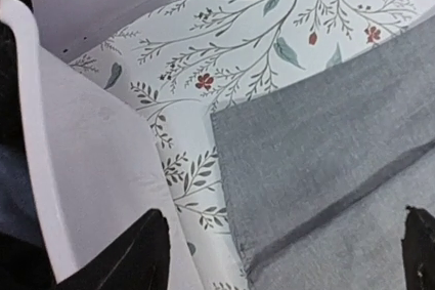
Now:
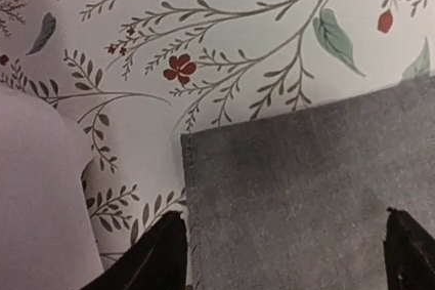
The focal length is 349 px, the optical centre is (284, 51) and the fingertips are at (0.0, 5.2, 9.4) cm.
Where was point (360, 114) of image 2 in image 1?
[305, 89]
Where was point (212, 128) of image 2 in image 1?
[226, 108]
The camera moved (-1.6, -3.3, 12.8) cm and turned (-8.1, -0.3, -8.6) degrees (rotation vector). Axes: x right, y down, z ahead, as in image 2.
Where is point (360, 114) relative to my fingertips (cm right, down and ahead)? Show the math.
Same point in image 1: (305, 89)
Lens distortion: small
With the camera's turn undone = (305, 89) rotated by (8.1, 0.3, 8.6) degrees = (305, 43)
Shift in y = 43 - 114 = -71 px
Pixels from centre = 43 - 51 = -8 px
Depth = (focal length · move down - pixels from centre · move ahead) / shift = (349 · (-3.3) - (-8) · 12.8) / (-71) = (-1151.7 - (-102.4)) / (-71) = -1049.3 / (-71) = 14.8 cm
Right of the camera = (x - centre x) · depth / focal length = (360 - 284) · 14.8 / 349 = 3.2 cm
Down from the camera = (y - centre y) · depth / focal length = (114 - 51) · 14.8 / 349 = 2.7 cm
Offset = (right, down, depth) - fingertips = (3.2, 2.7, 14.8) - (0.0, 5.2, 9.4) = (3.2, -2.5, 5.4) cm
Between the fingers? no
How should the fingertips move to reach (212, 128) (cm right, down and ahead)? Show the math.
Same point in image 1: (226, 108)
Lens distortion: small
With the camera's turn undone = (226, 108) rotated by (8.1, 0.3, 8.6) degrees = (224, 49)
Shift in y = 49 - 128 = -79 px
Pixels from centre = 49 - 51 = -2 px
Depth = (focal length · move down - pixels from centre · move ahead) / shift = (349 · (-3.3) - (-2) · 12.8) / (-79) = (-1151.7 - (-25.6)) / (-79) = -1126.1 / (-79) = 14.3 cm
Right of the camera = (x - centre x) · depth / focal length = (212 - 284) · 14.3 / 349 = -3.0 cm
Down from the camera = (y - centre y) · depth / focal length = (128 - 51) · 14.3 / 349 = 3.2 cm
Offset = (right, down, depth) - fingertips = (-3.0, 3.2, 14.3) - (0.0, 5.2, 9.4) = (-3.0, -2.0, 4.9) cm
Between the fingers? no
